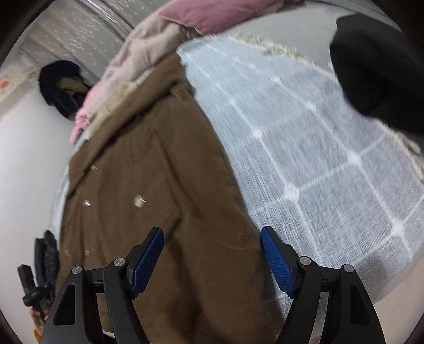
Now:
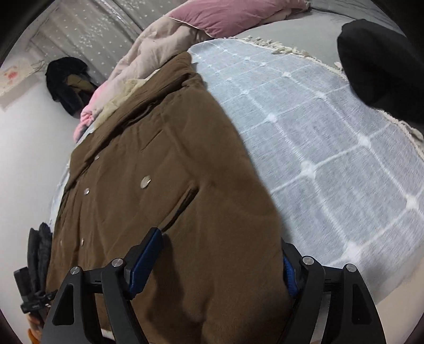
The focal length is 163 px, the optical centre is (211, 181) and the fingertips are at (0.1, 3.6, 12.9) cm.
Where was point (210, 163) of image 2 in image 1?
[196, 186]
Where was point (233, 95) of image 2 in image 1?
[221, 105]
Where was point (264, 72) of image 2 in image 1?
[253, 77]
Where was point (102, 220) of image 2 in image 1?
[104, 233]
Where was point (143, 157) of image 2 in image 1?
[137, 172]
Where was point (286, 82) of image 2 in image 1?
[275, 89]
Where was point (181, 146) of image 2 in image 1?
[170, 164]
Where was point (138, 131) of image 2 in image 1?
[130, 144]
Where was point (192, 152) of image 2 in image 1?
[179, 172]
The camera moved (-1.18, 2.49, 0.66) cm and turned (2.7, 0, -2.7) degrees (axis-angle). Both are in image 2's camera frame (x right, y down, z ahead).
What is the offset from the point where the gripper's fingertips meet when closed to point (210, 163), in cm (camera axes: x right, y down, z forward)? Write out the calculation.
Match in image 1: (196, 186)
Lens distortion: small
Corrected for the turn = (196, 186) rotated by (-2.7, 0, 2.7) degrees = (196, 193)
Disparity in y = 193 - 163 = 30 px
Pixels from centre = 193 - 181 = 12 px
Depth = (focal length * move down - pixels from centre * move ahead) / disparity = (163 * 2.49 - 12 * 0.66) / 30 = (405.87 - 7.92) / 30 = 397.95 / 30 = 13.3 cm
Right of the camera = (x - centre x) * depth / focal length = (210 - 211) * 13.3 / 163 = -0.1 cm
Down from the camera = (y - centre y) * depth / focal length = (163 - 181) * 13.3 / 163 = -1.5 cm
Offset = (right, down, depth) - fingertips = (-0.1, -1.5, 13.3) - (0.1, 3.6, 12.9) = (-0.2, -5.1, 0.4) cm
Would the fingertips close on that exact spot? no
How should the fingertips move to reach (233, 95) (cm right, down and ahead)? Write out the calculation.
Match in image 1: (221, 105)
Lens distortion: too large to triangulate
Depth by eye ~ 19.2 cm
Right of the camera ~ 2.9 cm
Down from the camera ~ -11.4 cm
Offset = (right, down, depth) - fingertips = (2.9, -11.4, 19.2) - (0.1, 3.6, 12.9) = (2.8, -15.0, 6.3) cm
Would the fingertips close on that exact spot? no
